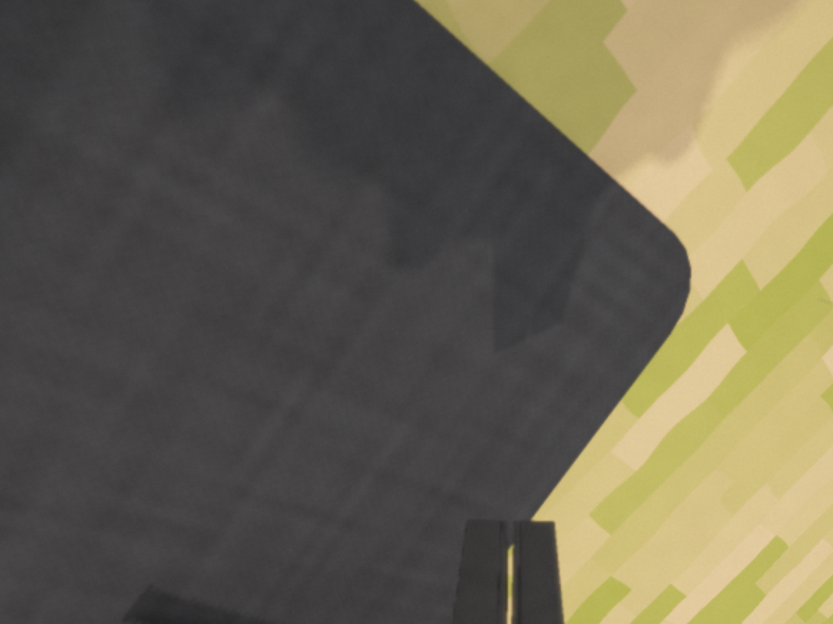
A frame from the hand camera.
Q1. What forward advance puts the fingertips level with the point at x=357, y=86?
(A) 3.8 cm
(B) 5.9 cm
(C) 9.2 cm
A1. A

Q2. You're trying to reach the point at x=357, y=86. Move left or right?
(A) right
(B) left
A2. B

